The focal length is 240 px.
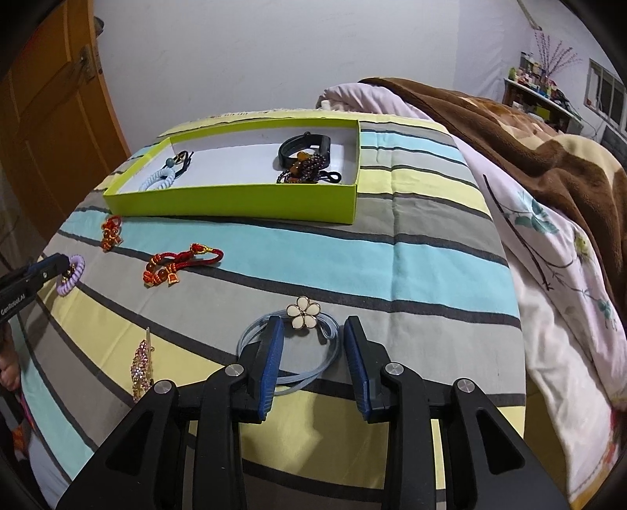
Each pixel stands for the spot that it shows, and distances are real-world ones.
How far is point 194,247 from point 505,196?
0.393 metres

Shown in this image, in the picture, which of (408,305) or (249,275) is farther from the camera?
(249,275)

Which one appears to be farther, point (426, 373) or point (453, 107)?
point (453, 107)

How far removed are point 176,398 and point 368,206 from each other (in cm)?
17.7

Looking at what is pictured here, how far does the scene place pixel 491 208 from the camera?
0.282 meters

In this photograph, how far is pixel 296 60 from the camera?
916mm

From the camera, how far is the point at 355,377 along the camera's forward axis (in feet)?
0.281

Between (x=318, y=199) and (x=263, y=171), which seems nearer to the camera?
(x=318, y=199)

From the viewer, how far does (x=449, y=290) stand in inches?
5.16

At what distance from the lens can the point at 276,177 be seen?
8.65 inches

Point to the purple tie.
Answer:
(72, 274)

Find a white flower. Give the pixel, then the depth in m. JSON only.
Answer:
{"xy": [302, 311], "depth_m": 0.119}

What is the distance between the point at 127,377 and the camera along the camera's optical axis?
106mm

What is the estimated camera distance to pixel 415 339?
0.381 feet

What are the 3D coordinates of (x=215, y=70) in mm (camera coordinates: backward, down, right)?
(-850, -965, -482)

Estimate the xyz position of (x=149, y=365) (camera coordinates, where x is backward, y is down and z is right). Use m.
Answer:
(-0.111, 0.061, -0.097)

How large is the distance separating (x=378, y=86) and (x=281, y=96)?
0.772 meters

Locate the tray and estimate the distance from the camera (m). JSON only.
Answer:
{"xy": [234, 204], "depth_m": 0.175}

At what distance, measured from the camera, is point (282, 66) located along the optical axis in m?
0.930

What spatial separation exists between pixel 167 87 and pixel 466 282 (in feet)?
4.661
